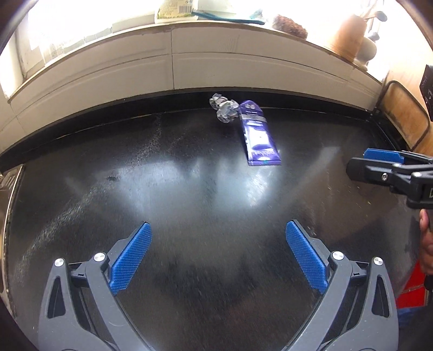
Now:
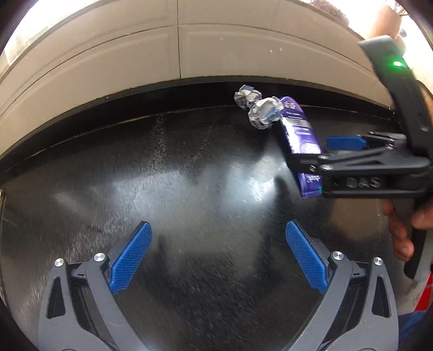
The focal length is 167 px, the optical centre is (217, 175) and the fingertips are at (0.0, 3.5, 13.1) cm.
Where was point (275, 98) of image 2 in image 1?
[233, 100]
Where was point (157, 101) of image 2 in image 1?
[156, 104]
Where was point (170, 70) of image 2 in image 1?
[166, 83]
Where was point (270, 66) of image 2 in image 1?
[240, 79]
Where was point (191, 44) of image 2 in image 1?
[180, 66]
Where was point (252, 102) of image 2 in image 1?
[218, 105]
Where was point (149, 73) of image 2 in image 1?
[149, 86]
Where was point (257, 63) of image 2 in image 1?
[228, 77]
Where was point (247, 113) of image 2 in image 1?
[217, 112]
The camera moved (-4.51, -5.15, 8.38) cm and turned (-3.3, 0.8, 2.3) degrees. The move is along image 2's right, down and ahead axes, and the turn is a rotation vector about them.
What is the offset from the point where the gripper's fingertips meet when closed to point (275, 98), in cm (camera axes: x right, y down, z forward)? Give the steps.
In image 1: (233, 100)
Lens distortion: too large to triangulate
Estimated depth: about 15.9 cm
Right of the camera: about 6.3 cm
Down from the camera: about -8.3 cm
From the fingertips = (right, down, depth) - fingertips = (6.3, -8.3, 15.9) - (0.0, 3.5, 13.1) = (6.3, -11.8, 2.8) cm
Would closing now pinch that exact spot? no
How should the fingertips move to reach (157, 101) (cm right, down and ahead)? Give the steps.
In image 1: (156, 104)
Lens distortion: too large to triangulate
Estimated depth: about 18.7 cm
Right of the camera: about -7.5 cm
Down from the camera: about -9.4 cm
From the fingertips = (right, down, depth) - fingertips = (-7.5, -9.4, 18.7) - (0.0, 3.5, 13.1) = (-7.5, -12.9, 5.6) cm
Would closing now pinch that exact spot? no
